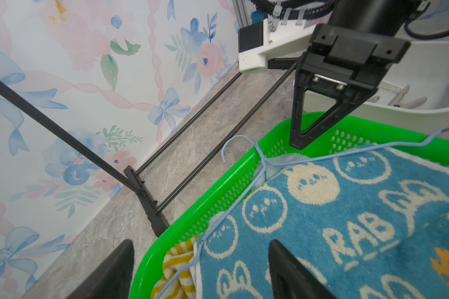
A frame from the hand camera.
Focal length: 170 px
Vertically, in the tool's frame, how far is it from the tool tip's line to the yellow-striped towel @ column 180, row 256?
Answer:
13.9 cm down
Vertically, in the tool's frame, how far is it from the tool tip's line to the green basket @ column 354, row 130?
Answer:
0.6 cm up
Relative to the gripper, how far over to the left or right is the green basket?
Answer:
20.0 cm right
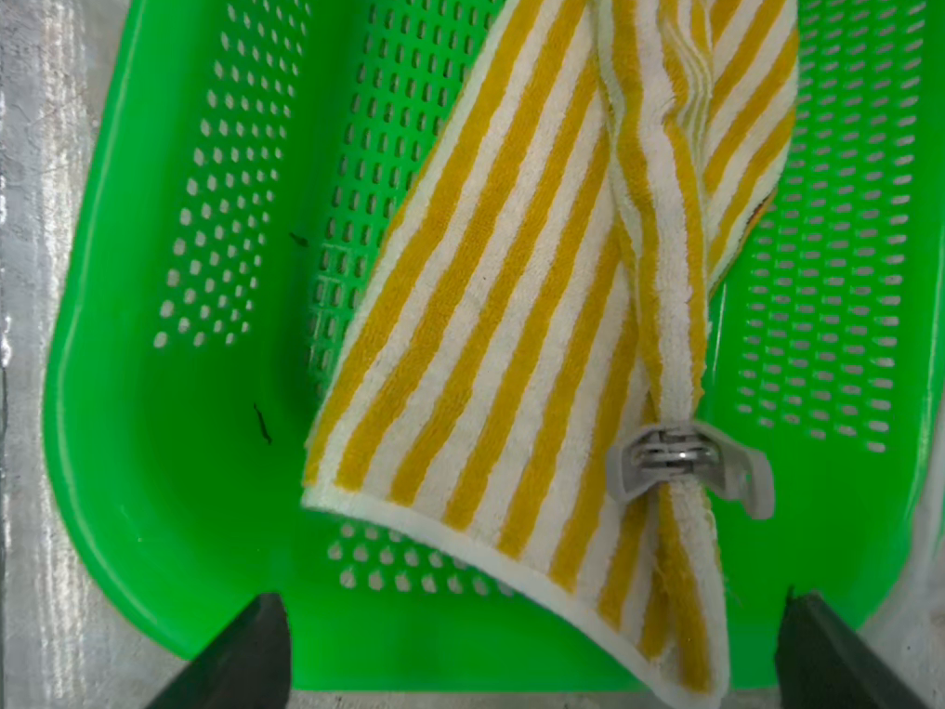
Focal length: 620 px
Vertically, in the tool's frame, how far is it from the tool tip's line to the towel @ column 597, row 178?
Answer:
2.0 cm up
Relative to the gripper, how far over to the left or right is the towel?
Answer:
1.4 cm right
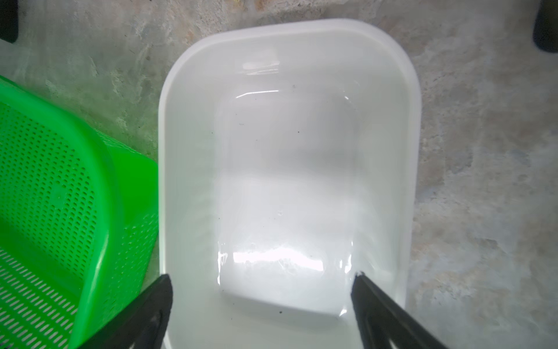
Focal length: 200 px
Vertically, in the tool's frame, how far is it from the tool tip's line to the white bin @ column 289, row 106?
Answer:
6.0 cm up
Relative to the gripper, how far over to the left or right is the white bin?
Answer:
1.9 cm right
